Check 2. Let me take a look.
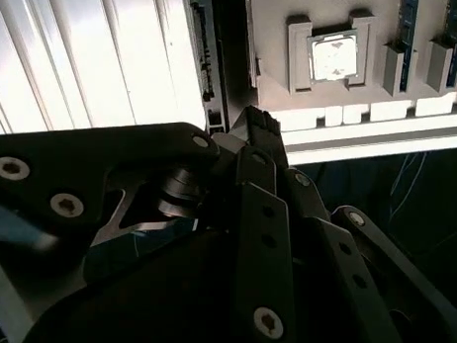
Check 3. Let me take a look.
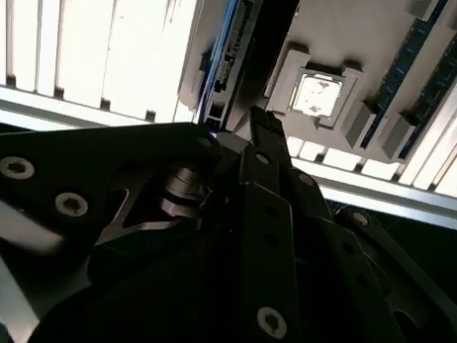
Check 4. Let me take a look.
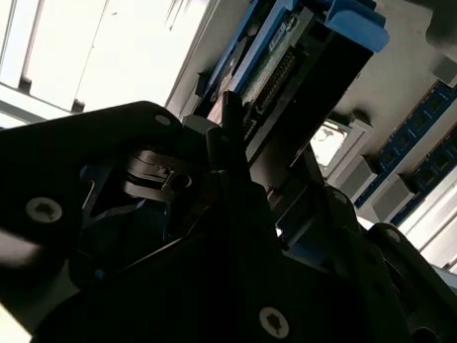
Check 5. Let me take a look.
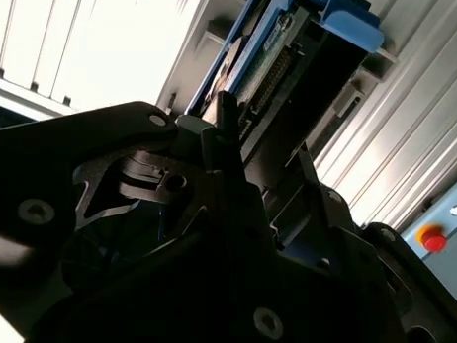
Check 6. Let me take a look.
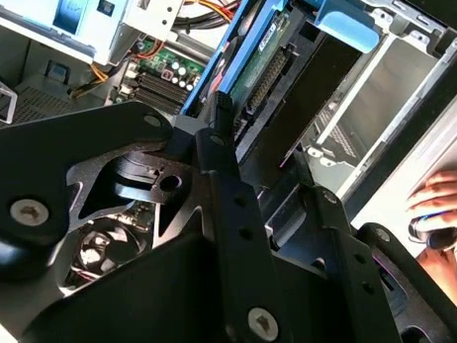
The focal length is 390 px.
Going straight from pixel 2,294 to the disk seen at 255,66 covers 115 mm.
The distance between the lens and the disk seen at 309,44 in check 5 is 123 mm.
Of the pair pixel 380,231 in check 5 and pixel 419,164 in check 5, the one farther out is pixel 419,164 in check 5.
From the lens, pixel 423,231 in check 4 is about 349 mm away.
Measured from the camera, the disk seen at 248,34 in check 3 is 155 mm away.
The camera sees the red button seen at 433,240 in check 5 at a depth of 520 mm.
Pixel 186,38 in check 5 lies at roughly 429 mm from the camera.
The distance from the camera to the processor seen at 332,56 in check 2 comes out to 295 mm.
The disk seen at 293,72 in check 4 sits 124 mm from the camera.
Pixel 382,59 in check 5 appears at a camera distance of 407 mm.
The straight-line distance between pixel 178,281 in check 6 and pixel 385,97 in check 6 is 365 mm.
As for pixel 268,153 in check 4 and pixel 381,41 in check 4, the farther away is pixel 268,153 in check 4.
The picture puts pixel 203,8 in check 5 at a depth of 411 mm.
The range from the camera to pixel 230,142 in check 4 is 117 mm.
